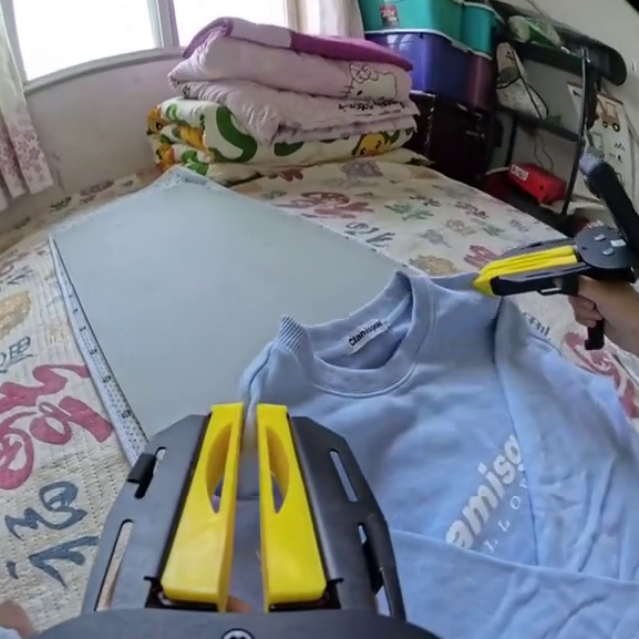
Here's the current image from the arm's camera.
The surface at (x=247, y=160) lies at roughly 1.012 m from the camera.
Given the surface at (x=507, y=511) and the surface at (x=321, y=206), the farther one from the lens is the surface at (x=321, y=206).
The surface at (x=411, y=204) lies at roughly 0.959 m from the camera.
